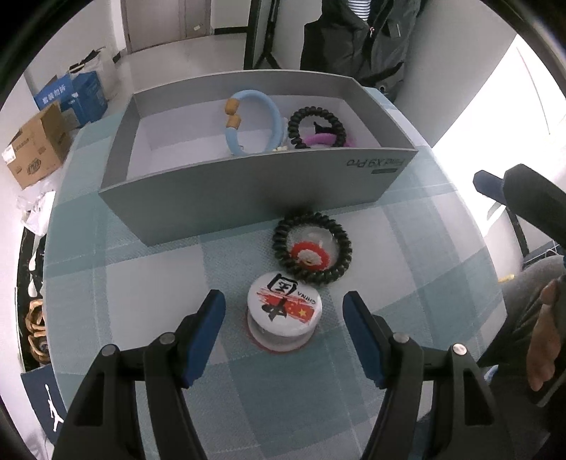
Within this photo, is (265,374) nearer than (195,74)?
Yes

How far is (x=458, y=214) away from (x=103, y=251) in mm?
328

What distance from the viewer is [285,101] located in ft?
0.507

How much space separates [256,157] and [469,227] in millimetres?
239

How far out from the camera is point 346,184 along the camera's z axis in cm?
12.7

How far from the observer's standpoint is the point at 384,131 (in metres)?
0.133

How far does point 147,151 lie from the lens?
13.8 cm

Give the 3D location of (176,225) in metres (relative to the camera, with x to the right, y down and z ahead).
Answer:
(-0.061, -0.009, 0.114)

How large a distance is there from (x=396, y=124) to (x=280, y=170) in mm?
95

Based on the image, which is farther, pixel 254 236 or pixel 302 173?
pixel 254 236

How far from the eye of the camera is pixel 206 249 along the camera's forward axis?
0.131 m

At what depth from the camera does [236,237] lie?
13.7cm

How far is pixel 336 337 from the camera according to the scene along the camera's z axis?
12.1cm

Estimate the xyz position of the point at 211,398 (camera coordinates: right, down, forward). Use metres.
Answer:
(-0.041, 0.089, 0.095)

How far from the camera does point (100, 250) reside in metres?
0.115

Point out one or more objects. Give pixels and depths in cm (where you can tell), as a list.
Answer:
- black spiral hair tie (317,125)
- grey open box (226,208): 11.6 cm
- light blue bangle (264,116)

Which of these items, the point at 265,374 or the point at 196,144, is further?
the point at 196,144
